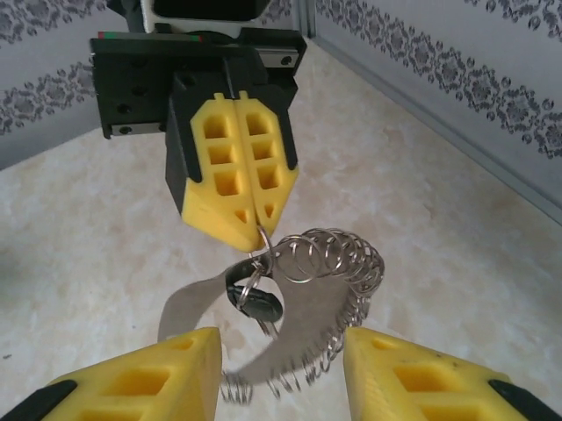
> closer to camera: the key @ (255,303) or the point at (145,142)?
The key @ (255,303)
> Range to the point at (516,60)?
43 cm
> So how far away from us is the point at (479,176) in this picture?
49 cm
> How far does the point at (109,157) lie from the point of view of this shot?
63 cm
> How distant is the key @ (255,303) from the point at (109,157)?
58 cm
